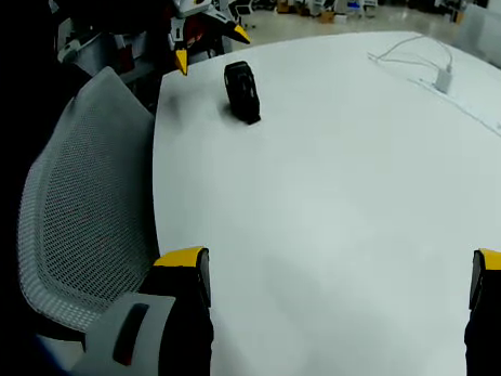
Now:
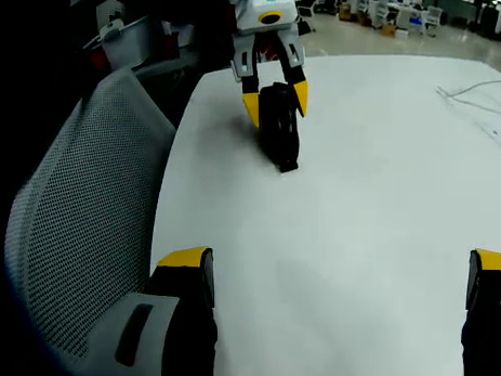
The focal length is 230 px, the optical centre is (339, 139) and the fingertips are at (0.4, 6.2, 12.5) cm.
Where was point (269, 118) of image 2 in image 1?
[236, 87]
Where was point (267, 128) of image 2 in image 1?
[234, 97]
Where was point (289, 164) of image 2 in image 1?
[254, 121]
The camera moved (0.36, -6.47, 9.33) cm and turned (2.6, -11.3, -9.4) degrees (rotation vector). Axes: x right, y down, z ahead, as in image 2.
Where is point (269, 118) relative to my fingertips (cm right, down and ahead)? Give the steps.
In image 1: (236, 87)
Lens distortion: too large to triangulate
Depth ≈ 27.2 cm
Right of the camera ≈ -8.5 cm
Down from the camera ≈ -2.6 cm
From the fingertips = (right, down, depth) - fingertips = (-8.5, -2.6, 27.2) - (0.4, 6.2, 12.5) = (-8.9, -8.8, 14.7) cm
Would closing now pinch that exact spot? no
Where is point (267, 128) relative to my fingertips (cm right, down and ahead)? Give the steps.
In image 1: (234, 97)
Lens distortion: too large to triangulate
Depth ≈ 27.7 cm
Right of the camera ≈ -9.0 cm
Down from the camera ≈ -1.4 cm
From the fingertips = (right, down, depth) - fingertips = (-9.0, -1.4, 27.7) - (0.4, 6.2, 12.5) = (-9.4, -7.6, 15.2) cm
Would closing now pinch that exact spot? no
